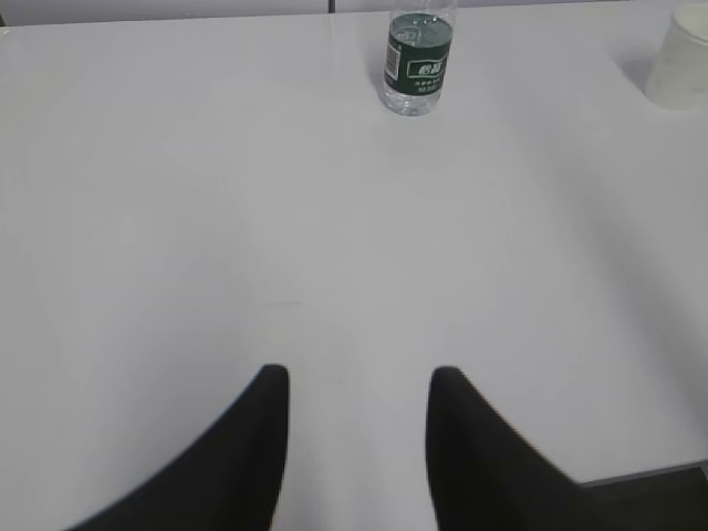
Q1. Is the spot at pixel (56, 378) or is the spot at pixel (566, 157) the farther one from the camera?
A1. the spot at pixel (566, 157)

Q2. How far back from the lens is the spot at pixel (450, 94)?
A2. 58.5 centimetres

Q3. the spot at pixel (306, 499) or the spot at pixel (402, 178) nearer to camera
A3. the spot at pixel (306, 499)

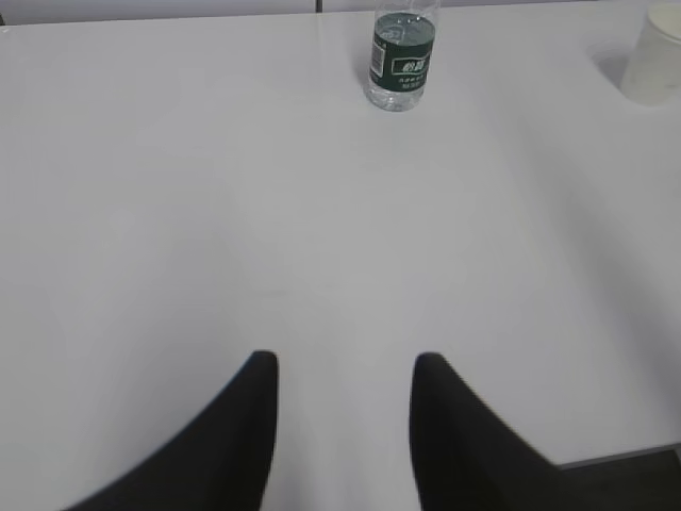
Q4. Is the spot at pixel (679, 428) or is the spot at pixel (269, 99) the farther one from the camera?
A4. the spot at pixel (269, 99)

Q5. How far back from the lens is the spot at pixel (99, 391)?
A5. 34.6 centimetres

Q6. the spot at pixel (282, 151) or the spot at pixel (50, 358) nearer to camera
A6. the spot at pixel (50, 358)

